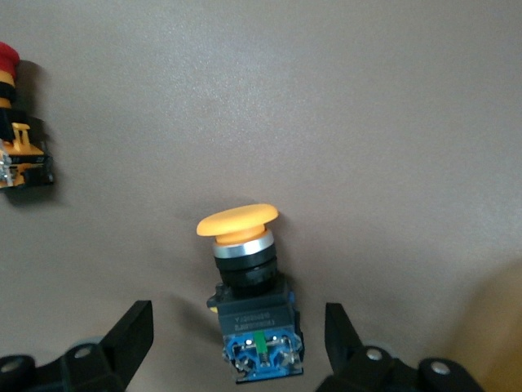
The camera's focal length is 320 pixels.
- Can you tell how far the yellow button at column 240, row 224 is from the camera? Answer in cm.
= 13.7
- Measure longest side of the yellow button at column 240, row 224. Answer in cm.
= 3.7
